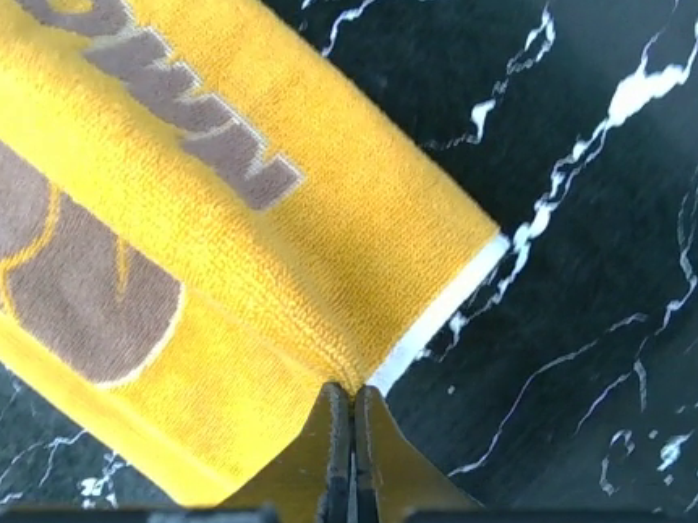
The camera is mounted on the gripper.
What distance is the spot at (648,217) from the camera at?
Answer:
It's 215 millimeters away.
The spot at (253,106) is further than the spot at (245,238) by how much?
Answer:
The spot at (253,106) sits 51 millimeters further back.
What's the depth of the spot at (80,208) in this frame?
Answer:
223 millimeters or so.
Let me know the depth of the spot at (238,373).
Answer:
Estimated at 218 millimeters.
what is distance of the spot at (344,232) to the camera
Answer:
The spot at (344,232) sits about 195 millimeters away.
Say whether the spot at (583,138) is located less than 100 millimeters from the camera that shot this. Write 1 for yes and 0 for no.
Answer:
0
Tell me the distance between the spot at (344,232) and the spot at (245,238).
Answer:
I'd say 42 millimeters.
Using depth, how far is the spot at (583,138) from the spot at (253,106)?
Answer:
Around 111 millimeters, point to point.
